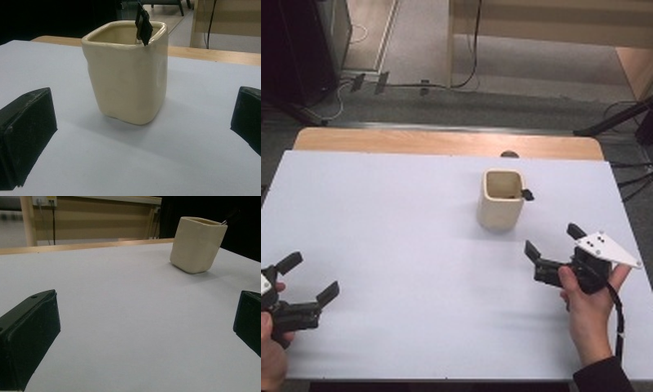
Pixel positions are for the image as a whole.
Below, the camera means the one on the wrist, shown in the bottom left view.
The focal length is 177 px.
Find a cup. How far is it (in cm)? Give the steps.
Position in the image: (197, 245)
Opposite edges: (175, 238), (219, 250)
Size in pixels = √((219 − 175)² + (250 − 238)²) = 46 px
Physical size ≈ 10.0 cm
Depth = focal length × physical size ÷ size in pixels = 177 × 10.0 ÷ 46 = 38.5 cm
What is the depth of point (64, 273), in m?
0.32
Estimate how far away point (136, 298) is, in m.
0.28
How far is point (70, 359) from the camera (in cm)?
17.7
